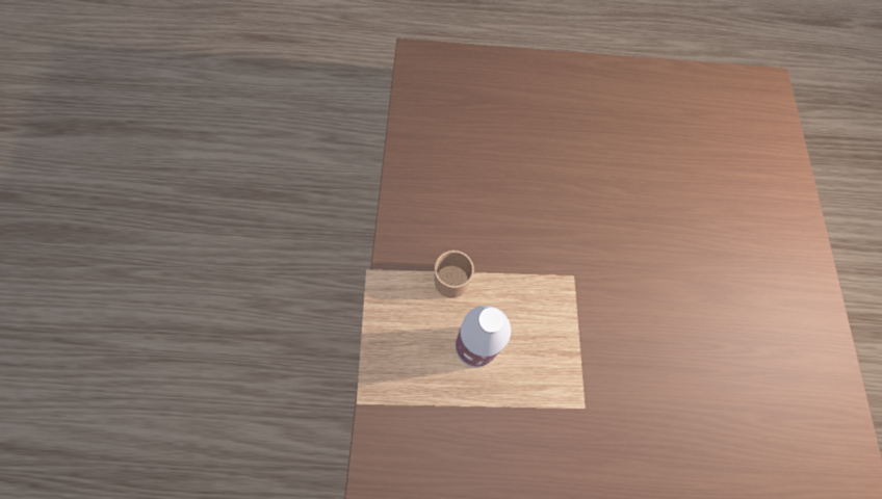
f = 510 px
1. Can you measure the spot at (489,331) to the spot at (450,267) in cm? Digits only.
22.8
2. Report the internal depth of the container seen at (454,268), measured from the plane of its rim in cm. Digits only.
6.1
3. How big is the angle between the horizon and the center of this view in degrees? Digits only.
69
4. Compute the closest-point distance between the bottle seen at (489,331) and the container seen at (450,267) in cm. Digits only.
4.9
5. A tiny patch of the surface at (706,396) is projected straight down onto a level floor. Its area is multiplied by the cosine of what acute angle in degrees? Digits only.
0
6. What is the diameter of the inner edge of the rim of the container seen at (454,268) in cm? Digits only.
5.5
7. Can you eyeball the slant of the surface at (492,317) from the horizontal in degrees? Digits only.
0
